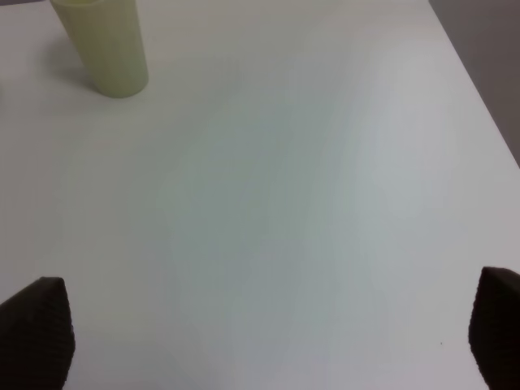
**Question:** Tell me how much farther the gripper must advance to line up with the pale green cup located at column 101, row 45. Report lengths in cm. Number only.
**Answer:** 35.9

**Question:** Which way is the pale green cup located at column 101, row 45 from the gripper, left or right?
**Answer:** left

